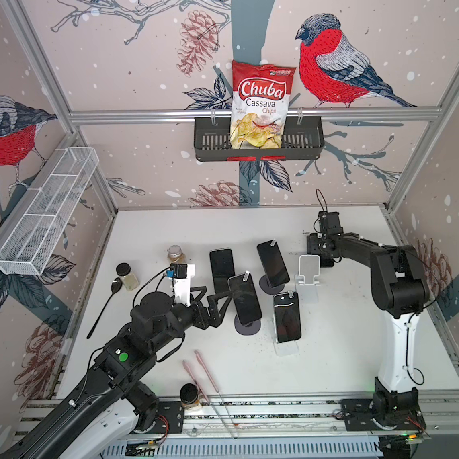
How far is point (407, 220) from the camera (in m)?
1.174
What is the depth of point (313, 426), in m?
0.734
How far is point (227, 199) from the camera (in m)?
1.263
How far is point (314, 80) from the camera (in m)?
0.901
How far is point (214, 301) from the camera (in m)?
0.609
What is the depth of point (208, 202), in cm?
126.4
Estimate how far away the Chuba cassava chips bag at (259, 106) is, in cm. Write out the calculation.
Real size ~ 16.7 cm
Endpoints: (231, 104), (287, 109)
Size in pixels = sqrt((287 - 231)**2 + (109 - 104)**2) = 56 px
Focal length ~ 290 px
Distance = focal length * real size / size in pixels = 290 * 16.7 / 56 = 86.5 cm
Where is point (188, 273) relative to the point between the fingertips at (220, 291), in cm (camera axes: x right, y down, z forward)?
-6.4, -5.7, -7.6
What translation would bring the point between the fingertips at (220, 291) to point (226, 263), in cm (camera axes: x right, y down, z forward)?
0.8, -4.9, 18.3
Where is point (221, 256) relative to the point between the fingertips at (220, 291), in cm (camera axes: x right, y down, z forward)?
-0.7, -7.1, 17.8
